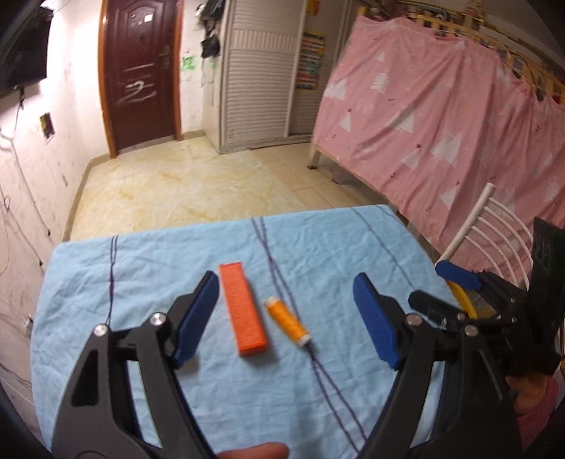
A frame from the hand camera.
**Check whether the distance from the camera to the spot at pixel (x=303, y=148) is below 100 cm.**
No.

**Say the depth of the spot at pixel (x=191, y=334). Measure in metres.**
0.073 m.

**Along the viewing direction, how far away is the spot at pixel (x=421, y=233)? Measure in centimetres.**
118.1 cm.

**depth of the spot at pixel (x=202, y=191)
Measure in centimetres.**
153.6 cm.

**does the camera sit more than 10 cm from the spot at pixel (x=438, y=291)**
Yes.

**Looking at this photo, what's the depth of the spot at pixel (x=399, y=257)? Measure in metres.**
0.284 m.

